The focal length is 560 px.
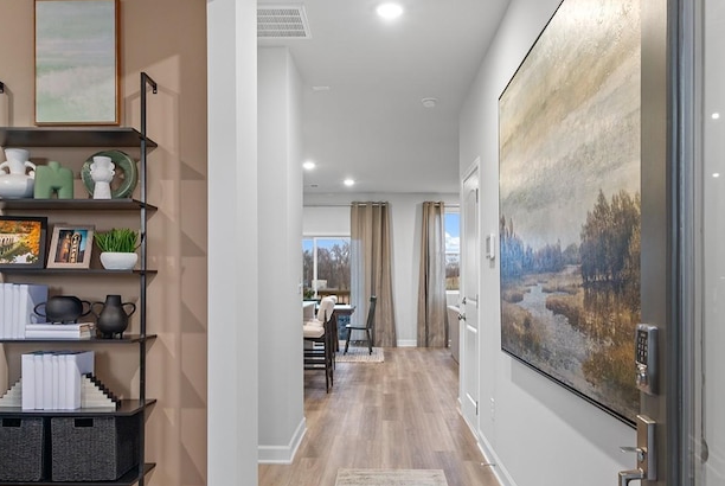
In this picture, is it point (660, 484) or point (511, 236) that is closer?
point (660, 484)

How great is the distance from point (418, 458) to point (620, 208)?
2776mm

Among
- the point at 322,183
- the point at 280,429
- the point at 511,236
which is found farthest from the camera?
the point at 322,183

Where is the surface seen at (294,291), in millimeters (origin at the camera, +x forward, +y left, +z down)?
(3971, 484, 341)

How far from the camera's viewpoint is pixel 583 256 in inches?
73.2

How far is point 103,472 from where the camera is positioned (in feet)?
6.47

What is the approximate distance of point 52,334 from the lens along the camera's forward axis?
2022 mm

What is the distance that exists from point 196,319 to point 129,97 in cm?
91

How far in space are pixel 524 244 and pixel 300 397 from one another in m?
2.36

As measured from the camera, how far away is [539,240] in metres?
2.37

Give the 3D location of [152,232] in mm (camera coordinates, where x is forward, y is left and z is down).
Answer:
(2181, 820, -39)

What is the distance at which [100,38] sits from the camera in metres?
2.19

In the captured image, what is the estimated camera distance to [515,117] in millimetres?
2815

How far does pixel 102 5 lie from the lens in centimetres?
219

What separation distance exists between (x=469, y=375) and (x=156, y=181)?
334cm

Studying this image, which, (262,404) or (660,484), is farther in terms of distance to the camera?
(262,404)

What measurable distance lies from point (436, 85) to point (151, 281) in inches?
122

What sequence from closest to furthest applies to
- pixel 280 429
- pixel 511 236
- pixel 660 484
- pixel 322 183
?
pixel 660 484
pixel 511 236
pixel 280 429
pixel 322 183

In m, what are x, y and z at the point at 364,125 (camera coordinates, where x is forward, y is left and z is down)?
(5.71, -0.02, -1.21)

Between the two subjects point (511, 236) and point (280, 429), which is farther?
point (280, 429)

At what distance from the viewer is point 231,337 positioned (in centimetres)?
201

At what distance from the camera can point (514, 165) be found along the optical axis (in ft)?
9.30

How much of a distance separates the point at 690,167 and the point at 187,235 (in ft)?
5.82
